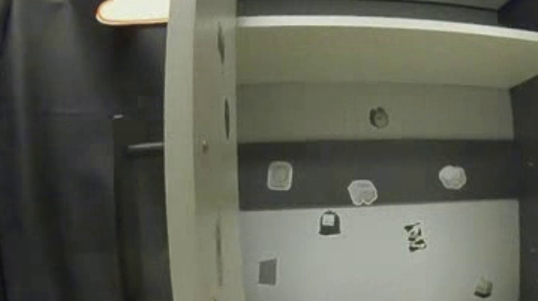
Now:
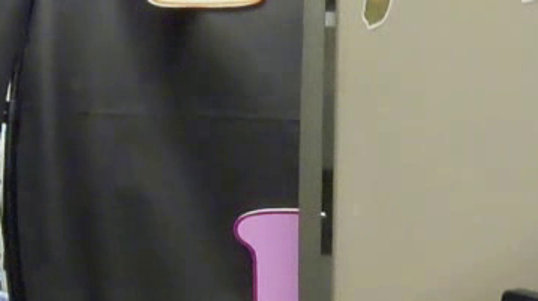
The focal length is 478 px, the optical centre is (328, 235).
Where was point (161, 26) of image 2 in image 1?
[109, 40]
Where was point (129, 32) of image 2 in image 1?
[84, 45]
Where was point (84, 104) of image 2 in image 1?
[50, 106]
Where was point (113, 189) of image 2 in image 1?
[74, 173]
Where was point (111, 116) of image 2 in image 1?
[71, 114]
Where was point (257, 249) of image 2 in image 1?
hidden
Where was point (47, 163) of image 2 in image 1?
[21, 154]
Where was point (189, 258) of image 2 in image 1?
[137, 227]
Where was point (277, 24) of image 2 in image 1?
hidden
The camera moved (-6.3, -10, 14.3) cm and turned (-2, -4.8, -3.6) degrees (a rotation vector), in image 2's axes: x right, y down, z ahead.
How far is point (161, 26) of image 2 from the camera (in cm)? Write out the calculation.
Match in image 1: (109, 40)
Lens distortion: too large to triangulate
Depth by eye ≈ 59.4 cm
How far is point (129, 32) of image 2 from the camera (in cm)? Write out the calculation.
Match in image 1: (84, 45)
Lens distortion: too large to triangulate
Depth by eye ≈ 59.2 cm
